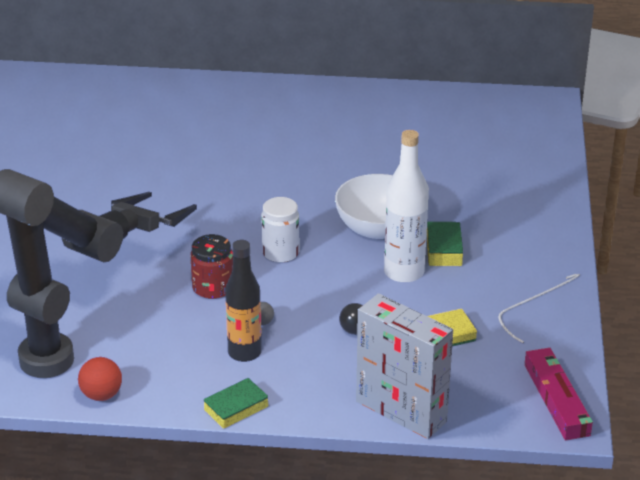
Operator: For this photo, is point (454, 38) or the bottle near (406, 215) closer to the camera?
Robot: The bottle near (406, 215)
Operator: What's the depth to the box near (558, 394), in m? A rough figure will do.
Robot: 2.6m
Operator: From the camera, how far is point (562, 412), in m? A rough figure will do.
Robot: 2.5m
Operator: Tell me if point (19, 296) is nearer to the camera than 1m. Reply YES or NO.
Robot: NO
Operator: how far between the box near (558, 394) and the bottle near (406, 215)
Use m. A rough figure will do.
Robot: 0.4m
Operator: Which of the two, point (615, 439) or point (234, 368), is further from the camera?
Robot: Point (615, 439)
